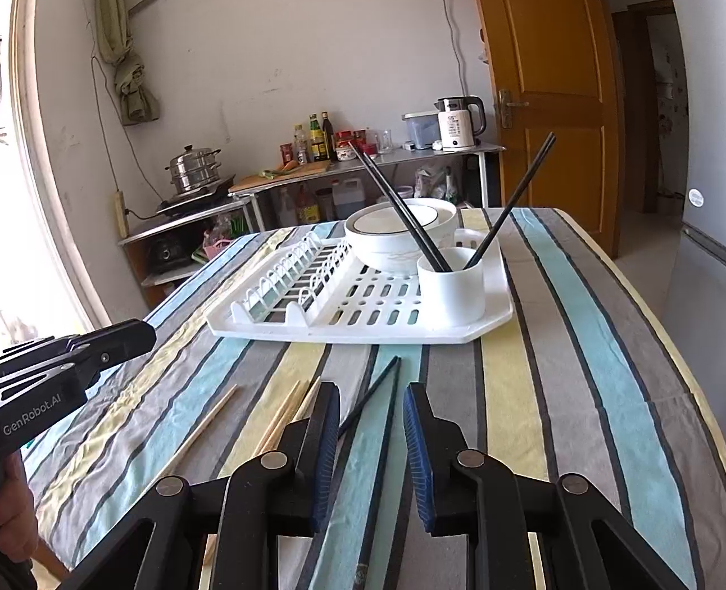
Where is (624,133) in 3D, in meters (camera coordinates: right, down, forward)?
(1.434, -0.913, 1.352)

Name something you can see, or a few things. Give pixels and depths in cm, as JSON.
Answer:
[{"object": "black chopstick", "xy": [377, 492], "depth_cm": 21.1}, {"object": "rack", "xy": [371, 335], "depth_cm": 35.4}]

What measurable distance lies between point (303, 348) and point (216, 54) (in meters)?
1.884

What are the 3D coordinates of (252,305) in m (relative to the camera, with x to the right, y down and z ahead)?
(-0.143, 0.013, 0.432)

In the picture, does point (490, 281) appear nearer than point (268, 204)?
Yes

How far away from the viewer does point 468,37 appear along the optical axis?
1.431 m

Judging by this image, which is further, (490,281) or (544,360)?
(490,281)

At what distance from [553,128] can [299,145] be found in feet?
4.223

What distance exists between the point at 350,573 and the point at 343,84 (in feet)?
6.203

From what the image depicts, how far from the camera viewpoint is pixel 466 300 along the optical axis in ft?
1.072

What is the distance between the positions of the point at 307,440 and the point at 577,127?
74.02 inches

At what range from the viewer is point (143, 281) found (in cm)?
154.1

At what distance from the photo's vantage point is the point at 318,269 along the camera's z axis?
531mm

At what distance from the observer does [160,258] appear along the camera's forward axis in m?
1.580

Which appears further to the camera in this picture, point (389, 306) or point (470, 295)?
point (389, 306)

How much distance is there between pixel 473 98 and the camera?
123.1 cm

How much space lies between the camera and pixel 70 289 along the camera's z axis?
3.714 ft

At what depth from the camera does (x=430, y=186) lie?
1686mm
